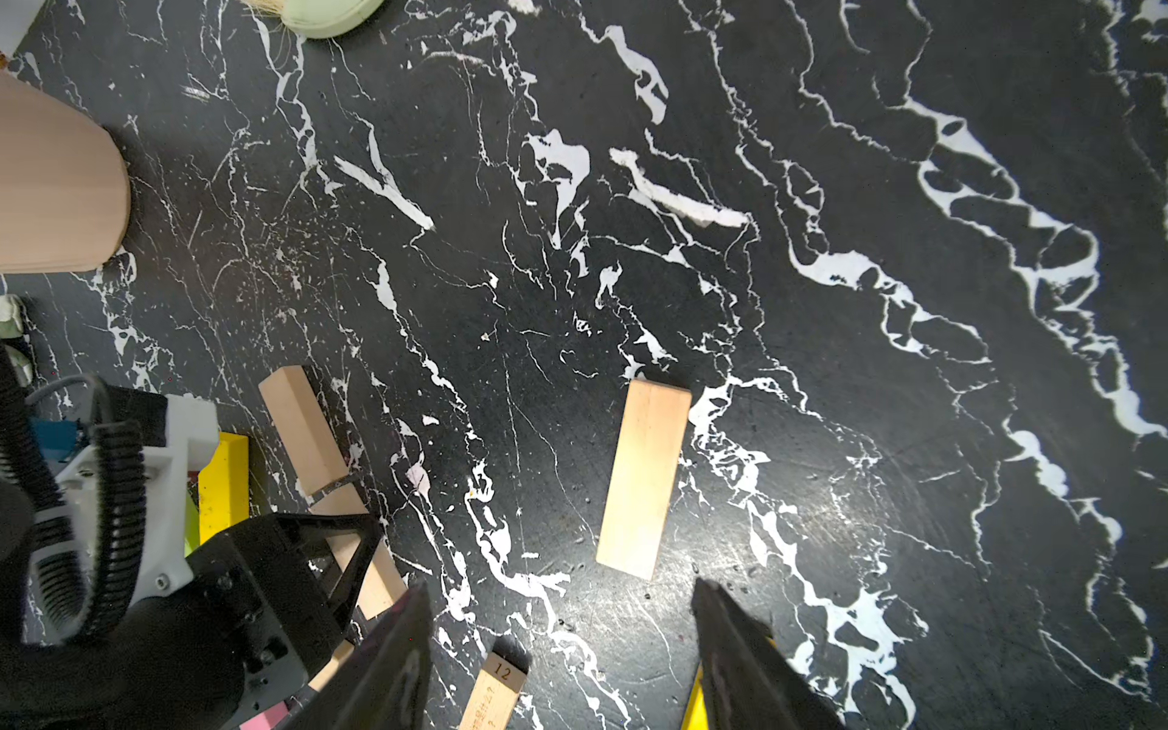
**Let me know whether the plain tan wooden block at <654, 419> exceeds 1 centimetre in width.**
Yep.

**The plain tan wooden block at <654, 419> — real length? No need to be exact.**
Around 9 centimetres.

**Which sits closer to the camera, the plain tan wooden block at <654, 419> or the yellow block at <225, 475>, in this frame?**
The plain tan wooden block.

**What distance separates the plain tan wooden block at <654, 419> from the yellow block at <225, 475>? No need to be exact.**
Around 29 centimetres.

